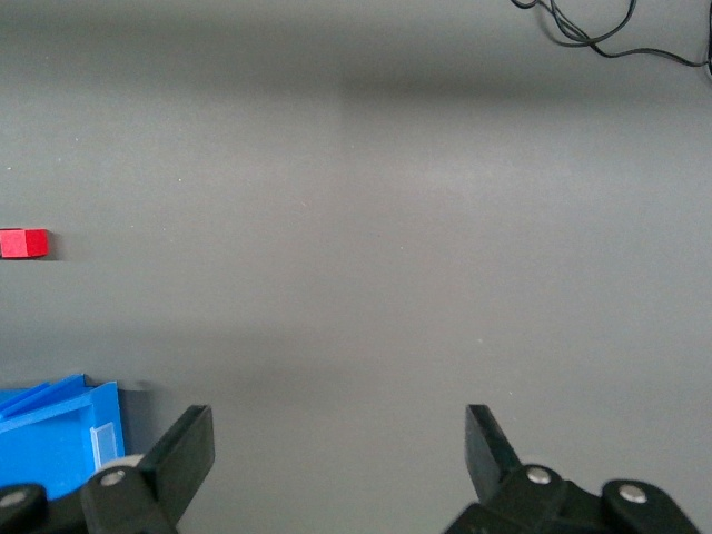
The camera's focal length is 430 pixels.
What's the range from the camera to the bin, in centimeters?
Around 61.6 centimetres.
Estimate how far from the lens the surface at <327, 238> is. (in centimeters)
That's 57.6 centimetres.
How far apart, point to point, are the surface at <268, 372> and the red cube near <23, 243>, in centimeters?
It's about 36.5 centimetres.
